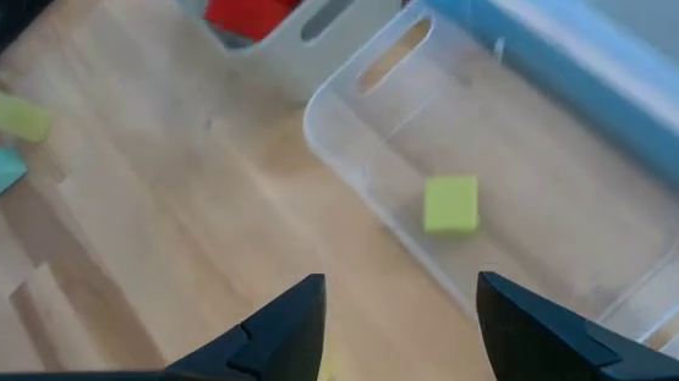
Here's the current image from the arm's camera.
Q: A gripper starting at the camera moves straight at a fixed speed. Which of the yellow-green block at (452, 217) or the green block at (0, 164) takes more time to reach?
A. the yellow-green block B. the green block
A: B
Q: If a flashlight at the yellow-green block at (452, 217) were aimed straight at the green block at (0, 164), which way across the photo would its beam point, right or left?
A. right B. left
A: B
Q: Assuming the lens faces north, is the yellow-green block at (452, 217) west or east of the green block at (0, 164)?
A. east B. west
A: A
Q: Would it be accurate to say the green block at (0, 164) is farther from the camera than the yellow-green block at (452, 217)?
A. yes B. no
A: A
